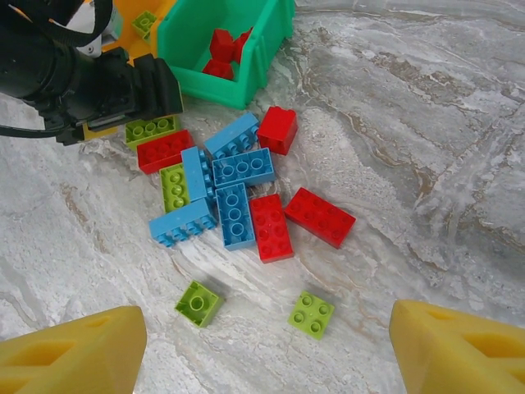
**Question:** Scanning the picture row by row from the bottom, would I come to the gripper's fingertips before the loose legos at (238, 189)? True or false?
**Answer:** true

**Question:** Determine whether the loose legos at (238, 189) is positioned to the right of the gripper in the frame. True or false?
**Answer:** false

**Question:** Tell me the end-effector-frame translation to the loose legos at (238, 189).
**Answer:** 2.7 cm to the left, then 6.5 cm down, then 24.1 cm forward

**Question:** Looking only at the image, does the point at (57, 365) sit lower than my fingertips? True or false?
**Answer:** true

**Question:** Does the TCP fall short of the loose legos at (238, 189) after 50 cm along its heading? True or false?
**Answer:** false

